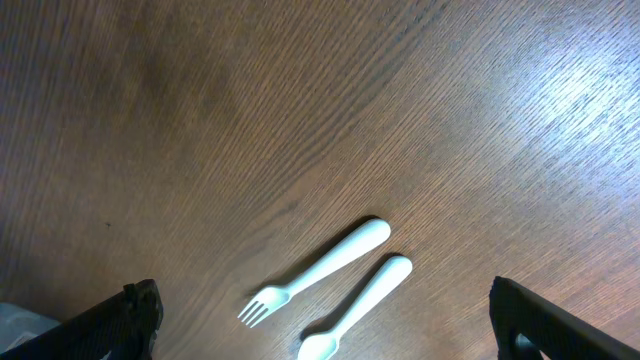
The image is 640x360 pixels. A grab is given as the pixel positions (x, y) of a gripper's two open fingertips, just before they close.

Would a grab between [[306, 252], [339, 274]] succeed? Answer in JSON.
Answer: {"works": true}

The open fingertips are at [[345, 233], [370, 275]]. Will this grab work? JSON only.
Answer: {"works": false, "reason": "slips"}

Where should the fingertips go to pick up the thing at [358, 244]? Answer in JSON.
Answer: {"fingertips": [[292, 261], [321, 285]]}

